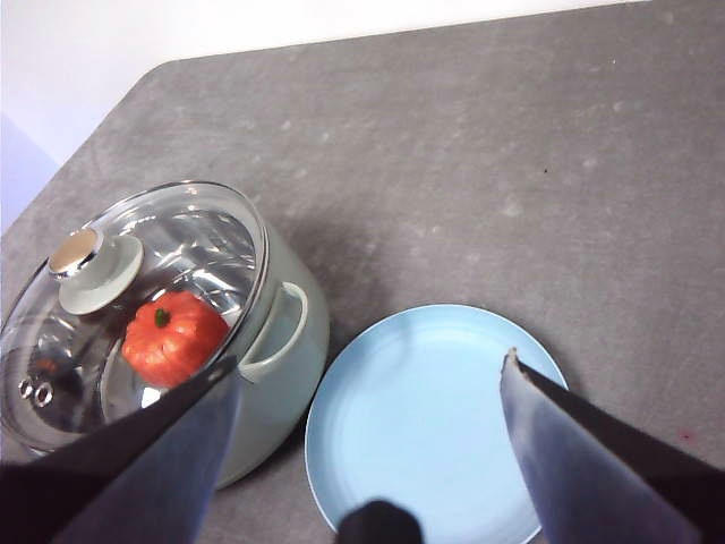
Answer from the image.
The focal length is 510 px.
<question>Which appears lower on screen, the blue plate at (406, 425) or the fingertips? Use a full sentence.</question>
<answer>The blue plate at (406, 425) is lower in the shot.</answer>
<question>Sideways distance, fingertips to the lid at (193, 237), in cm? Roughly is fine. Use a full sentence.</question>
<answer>Measured left/right from the fingertips, the lid at (193, 237) sits 17 cm to the left.</answer>
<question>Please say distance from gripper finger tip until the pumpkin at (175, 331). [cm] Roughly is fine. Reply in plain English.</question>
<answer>Straight-line range from the fingertips to the pumpkin at (175, 331): 31 cm.</answer>
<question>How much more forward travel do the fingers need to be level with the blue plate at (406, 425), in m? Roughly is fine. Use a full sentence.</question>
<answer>The fingertips would come level with the blue plate at (406, 425) after a forward move of 0.21 m.</answer>
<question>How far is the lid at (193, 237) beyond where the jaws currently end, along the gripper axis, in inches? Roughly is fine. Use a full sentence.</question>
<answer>Looking down the gripper's axis, the fingertips are behind the lid at (193, 237) by 14 in.</answer>
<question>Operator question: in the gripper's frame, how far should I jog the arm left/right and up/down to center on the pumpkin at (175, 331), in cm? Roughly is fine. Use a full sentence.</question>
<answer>The gripper should go 15 cm to the left and 12 cm down.</answer>
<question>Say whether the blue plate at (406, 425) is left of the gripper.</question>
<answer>no</answer>
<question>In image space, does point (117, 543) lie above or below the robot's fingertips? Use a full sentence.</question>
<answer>Point (117, 543) appears below the robot's fingertips in the photo.</answer>
